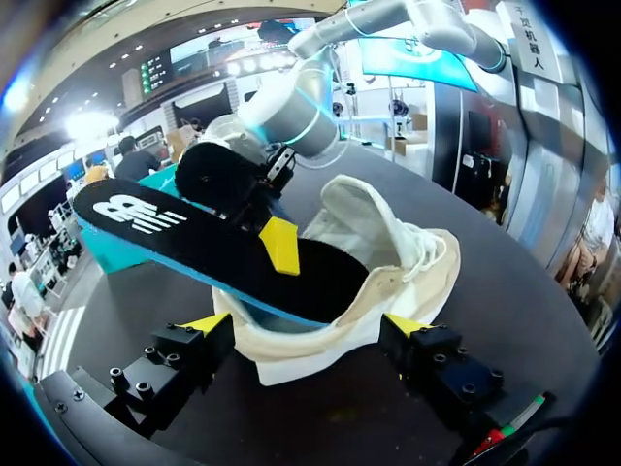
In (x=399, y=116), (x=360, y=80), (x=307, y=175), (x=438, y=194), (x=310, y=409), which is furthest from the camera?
(x=360, y=80)

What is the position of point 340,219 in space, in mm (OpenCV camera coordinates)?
(28, -16, 179)

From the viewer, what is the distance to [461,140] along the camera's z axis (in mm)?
1221

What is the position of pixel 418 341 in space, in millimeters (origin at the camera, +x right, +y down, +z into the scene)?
(45, 42, 67)

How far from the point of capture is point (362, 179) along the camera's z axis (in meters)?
0.545

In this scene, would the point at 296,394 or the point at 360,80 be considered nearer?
the point at 296,394

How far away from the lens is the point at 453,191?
158.8 centimetres

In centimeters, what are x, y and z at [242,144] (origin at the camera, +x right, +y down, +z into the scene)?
(-8.9, -12.6, 24.6)

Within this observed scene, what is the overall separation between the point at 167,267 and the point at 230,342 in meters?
0.341

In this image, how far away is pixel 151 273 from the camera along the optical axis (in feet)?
1.085

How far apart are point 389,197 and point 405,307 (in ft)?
1.089

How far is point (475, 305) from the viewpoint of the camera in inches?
7.43

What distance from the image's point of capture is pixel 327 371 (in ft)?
0.568

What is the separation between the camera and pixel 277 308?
0.381ft

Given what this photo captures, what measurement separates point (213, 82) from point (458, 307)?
6.485m

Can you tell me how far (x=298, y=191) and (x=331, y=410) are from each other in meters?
0.478

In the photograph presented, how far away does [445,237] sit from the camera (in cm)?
20.4

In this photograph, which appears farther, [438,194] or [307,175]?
[307,175]

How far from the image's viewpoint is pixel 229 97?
4433mm

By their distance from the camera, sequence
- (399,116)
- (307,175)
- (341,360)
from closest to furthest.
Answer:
(341,360) < (307,175) < (399,116)

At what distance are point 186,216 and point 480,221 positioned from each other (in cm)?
48.8

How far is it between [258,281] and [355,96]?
5.055m

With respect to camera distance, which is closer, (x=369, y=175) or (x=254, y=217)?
(x=254, y=217)
